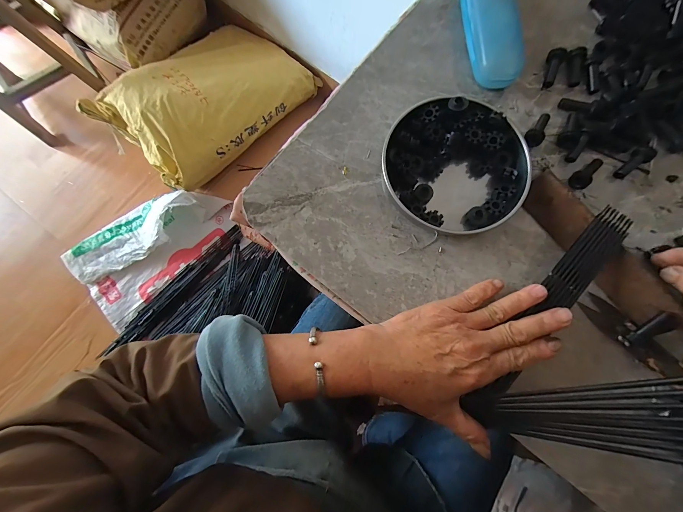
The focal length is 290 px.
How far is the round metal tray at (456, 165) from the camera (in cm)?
29.0
